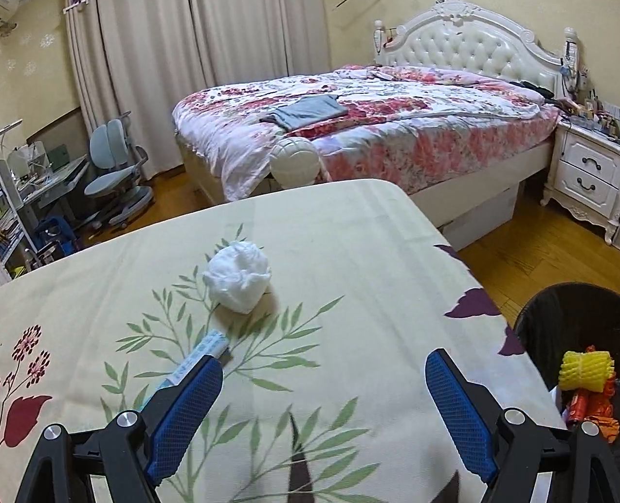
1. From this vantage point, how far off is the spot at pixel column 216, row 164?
66.4 centimeters
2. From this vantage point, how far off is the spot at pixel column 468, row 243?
119.8 centimeters
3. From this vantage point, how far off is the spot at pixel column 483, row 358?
15.0 centimeters
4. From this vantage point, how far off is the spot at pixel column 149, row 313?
21.8 centimeters
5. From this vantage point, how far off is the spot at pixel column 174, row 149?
250.2 centimeters
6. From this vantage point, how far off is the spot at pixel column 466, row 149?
81.6 centimeters
